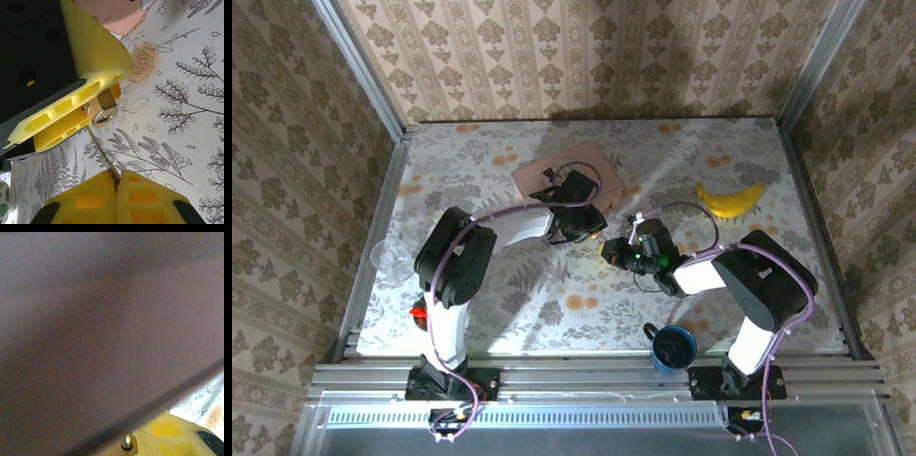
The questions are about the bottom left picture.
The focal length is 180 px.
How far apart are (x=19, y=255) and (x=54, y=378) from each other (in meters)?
0.07

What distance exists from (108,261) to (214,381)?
7.28 inches

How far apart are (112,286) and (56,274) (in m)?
0.03

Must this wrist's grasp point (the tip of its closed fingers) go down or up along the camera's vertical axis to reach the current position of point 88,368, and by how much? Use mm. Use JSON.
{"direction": "up", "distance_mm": 19}

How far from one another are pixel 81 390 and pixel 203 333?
0.12m

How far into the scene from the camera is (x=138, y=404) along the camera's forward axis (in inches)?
5.81

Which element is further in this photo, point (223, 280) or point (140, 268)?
point (223, 280)

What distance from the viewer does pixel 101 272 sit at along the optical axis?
103 mm

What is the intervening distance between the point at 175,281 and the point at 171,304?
0.02m

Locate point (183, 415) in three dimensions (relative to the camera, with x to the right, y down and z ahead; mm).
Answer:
(74, 75, 194)

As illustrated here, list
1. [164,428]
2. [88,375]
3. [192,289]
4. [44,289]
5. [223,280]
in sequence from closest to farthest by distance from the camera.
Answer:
[164,428] < [44,289] < [88,375] < [192,289] < [223,280]

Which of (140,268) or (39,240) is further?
(140,268)

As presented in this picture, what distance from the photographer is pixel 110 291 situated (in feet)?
0.36

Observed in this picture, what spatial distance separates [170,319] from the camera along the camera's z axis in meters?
0.14

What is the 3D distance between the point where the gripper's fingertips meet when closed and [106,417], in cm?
4.4

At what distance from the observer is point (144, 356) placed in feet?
0.45

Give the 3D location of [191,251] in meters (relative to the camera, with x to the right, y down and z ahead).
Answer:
(0.060, -0.070, 0.141)

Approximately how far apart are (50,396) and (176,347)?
0.11 metres

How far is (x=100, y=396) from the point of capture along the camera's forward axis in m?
0.12

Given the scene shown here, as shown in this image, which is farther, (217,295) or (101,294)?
(217,295)

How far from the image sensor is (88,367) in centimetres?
11.3

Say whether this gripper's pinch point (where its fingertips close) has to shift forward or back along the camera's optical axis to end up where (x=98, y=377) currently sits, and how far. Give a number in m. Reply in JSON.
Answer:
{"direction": "forward", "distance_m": 0.026}

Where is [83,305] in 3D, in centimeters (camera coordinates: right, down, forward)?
(-1.6, -2.1, 10.1)

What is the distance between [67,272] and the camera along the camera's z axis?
0.09 meters

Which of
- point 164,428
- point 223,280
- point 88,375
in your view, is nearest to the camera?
point 164,428

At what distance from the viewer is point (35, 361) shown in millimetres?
94

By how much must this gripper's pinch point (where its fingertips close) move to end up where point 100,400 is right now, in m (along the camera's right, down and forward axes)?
(-0.004, 0.004, 0.031)
